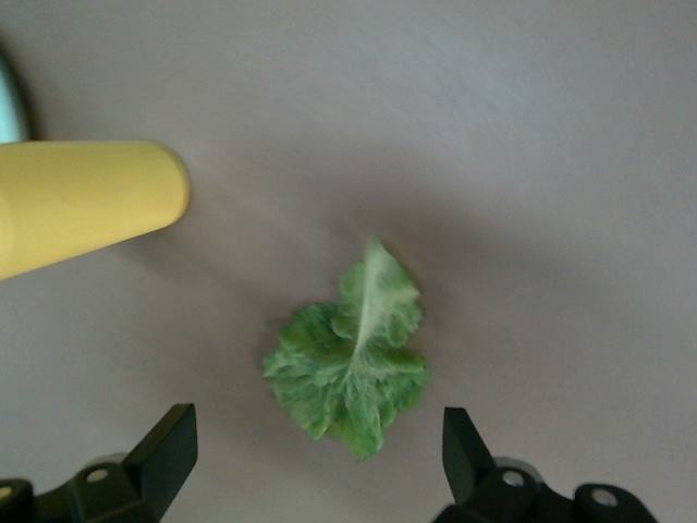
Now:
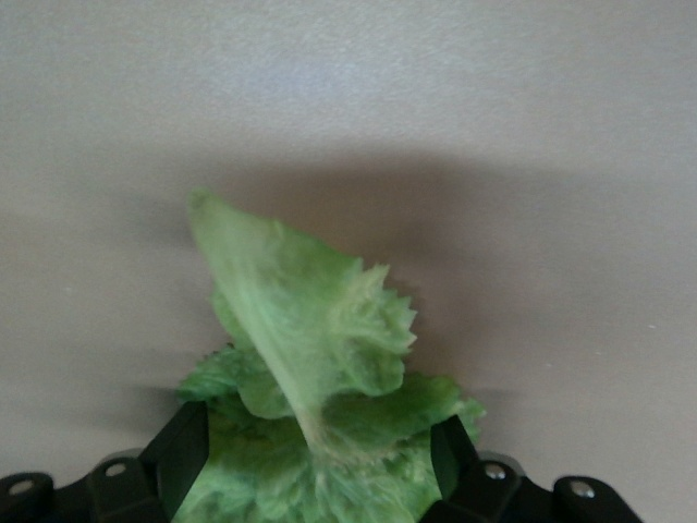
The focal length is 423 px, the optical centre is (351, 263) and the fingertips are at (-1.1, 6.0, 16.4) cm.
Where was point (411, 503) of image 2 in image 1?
[379, 405]
